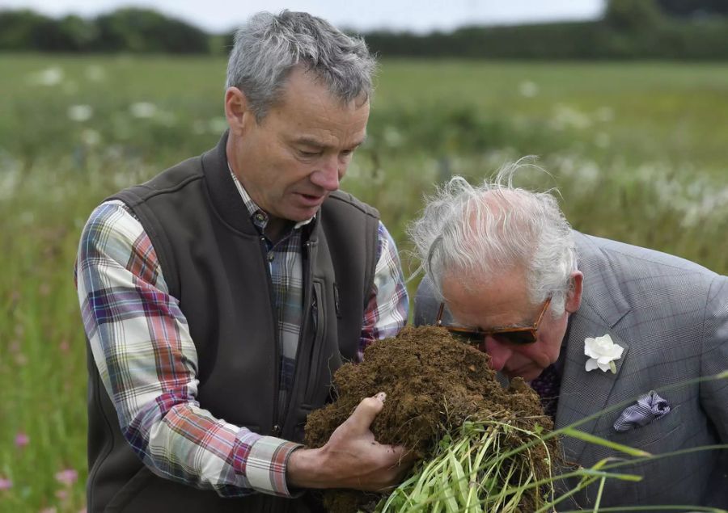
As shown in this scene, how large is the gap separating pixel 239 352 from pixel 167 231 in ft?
1.31

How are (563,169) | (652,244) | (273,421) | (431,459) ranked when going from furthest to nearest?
(563,169) > (652,244) > (273,421) > (431,459)

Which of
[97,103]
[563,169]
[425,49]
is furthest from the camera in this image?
[425,49]

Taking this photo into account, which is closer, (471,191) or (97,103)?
(471,191)

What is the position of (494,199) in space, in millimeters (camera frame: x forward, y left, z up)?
(3008, -407, 176)

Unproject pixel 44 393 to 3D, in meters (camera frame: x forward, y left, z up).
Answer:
(4.71, 1.56, -0.67)

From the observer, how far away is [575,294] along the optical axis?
3.07 meters

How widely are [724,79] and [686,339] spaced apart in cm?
3359

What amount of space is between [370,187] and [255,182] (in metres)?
3.25

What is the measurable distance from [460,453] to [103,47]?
45916mm

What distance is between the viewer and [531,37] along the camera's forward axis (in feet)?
171

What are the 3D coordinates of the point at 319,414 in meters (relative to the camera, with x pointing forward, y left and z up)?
(2.56, 0.12, -0.42)

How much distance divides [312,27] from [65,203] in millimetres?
4226

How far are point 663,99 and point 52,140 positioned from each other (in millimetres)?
20182

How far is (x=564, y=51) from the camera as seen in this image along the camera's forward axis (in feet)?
172

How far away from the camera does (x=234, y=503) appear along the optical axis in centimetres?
284

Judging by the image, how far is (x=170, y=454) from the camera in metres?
2.53

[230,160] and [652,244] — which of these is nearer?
[230,160]

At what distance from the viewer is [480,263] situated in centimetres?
287

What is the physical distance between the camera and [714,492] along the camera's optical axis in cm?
325

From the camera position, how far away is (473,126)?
16.1 m

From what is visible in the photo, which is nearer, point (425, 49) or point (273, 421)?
point (273, 421)

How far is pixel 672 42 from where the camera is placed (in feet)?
172
